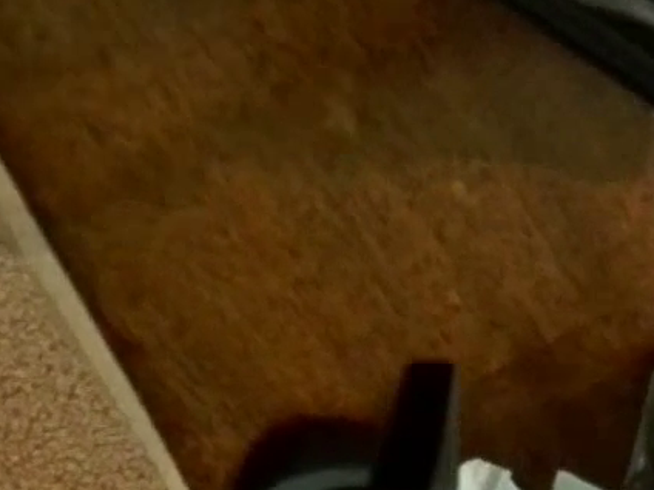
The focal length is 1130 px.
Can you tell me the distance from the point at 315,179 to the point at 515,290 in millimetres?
51

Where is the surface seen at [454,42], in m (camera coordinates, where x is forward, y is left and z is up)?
(0.229, -0.026, 0.041)

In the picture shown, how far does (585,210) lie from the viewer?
24.3 centimetres

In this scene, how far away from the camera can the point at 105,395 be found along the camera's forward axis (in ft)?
0.835

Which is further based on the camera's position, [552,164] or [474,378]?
[474,378]

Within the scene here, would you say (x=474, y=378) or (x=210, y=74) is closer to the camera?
(x=210, y=74)

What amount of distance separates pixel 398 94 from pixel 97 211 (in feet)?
0.216

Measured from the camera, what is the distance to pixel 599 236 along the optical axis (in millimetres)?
245

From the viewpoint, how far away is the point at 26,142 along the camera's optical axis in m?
0.239

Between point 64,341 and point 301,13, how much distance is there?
0.278 ft

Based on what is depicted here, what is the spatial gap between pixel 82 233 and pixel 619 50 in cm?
11.6

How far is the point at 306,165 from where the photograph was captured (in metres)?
0.240

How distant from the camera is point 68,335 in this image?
249mm

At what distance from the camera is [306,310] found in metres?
0.253

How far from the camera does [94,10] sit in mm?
229

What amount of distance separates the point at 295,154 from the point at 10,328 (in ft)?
0.225

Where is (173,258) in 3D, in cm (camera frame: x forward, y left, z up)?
(24.8, 3.1, -0.3)

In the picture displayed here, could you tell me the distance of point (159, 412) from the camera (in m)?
0.263

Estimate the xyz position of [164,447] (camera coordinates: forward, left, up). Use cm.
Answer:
(25.7, 3.4, -4.4)

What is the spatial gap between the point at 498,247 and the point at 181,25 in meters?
0.079
